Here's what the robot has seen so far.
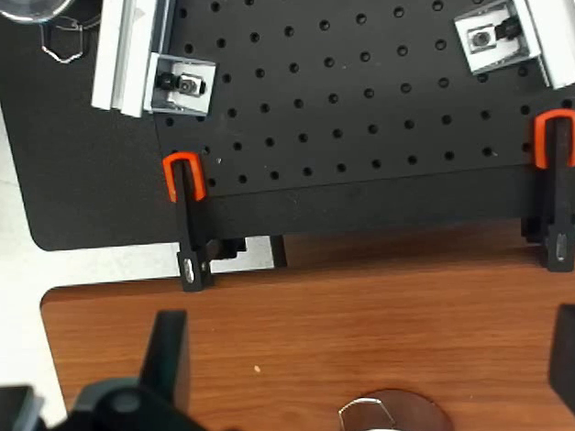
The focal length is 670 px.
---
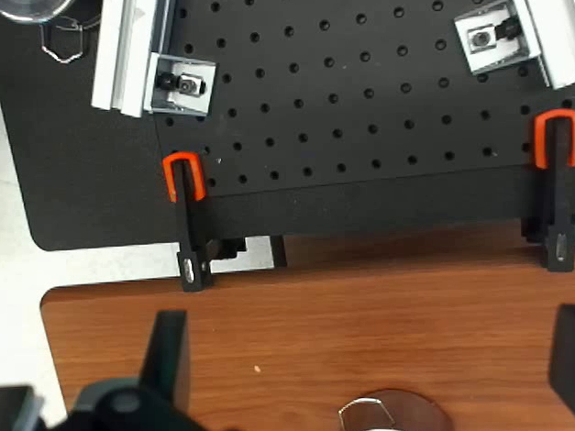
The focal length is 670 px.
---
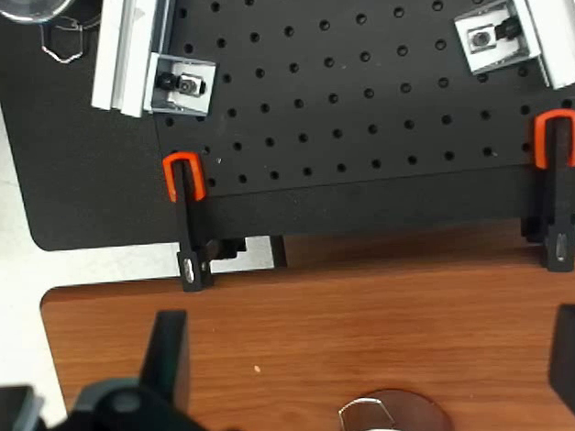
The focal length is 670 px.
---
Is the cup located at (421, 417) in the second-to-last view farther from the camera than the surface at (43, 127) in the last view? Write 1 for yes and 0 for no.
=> 0
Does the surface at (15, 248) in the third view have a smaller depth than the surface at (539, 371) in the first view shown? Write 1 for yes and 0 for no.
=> 0
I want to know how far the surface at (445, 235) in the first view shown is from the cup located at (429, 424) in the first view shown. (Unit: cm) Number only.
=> 15.1
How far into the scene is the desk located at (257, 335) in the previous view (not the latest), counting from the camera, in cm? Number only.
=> 54.8
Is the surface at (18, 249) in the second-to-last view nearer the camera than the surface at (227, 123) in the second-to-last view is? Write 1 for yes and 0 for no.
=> 0
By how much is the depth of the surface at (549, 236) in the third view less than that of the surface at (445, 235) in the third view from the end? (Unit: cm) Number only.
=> 7.6
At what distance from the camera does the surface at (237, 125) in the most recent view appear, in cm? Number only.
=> 52.1
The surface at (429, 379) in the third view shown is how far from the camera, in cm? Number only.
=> 52.4
